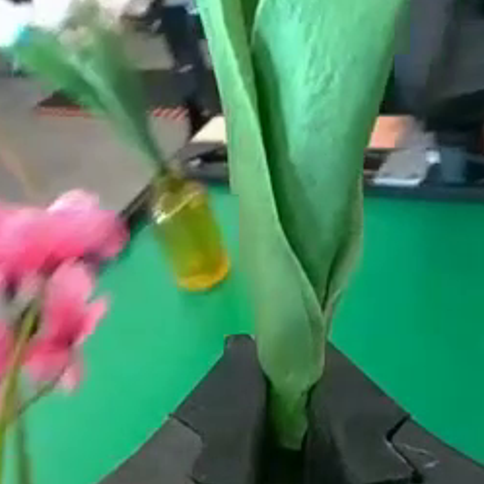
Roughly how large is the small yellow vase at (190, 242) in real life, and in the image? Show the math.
True span ≈ 12.5 cm
Edges: (168, 174), (206, 288)
Span in pixels = √((206 − 168)² + (288 − 174)²) = 120 px
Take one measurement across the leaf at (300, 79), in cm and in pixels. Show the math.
True span ≈ 1.6 cm
Edges: (256, 68), (380, 100)
Span in pixels = √((380 − 256)² + (100 − 68)²) = 128 px
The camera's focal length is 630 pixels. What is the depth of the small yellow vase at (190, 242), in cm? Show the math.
Distance = focal length × true span ÷ span in pixels = 630 × 12.5 ÷ 120 = 65.6 cm
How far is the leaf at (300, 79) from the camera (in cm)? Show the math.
Distance = focal length × true span ÷ span in pixels = 630 × 1.6 ÷ 128 = 7.9 cm
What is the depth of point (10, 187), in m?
2.99
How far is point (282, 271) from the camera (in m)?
0.08
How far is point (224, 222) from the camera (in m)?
0.74
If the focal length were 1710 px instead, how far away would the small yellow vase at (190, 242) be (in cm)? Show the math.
Distance = focal length × true span ÷ span in pixels = 1710 × 12.5 ÷ 120 = 178.1 cm
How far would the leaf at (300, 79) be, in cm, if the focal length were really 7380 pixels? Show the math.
Distance = focal length × true span ÷ span in pixels = 7380 × 1.6 ÷ 128 = 92.2 cm
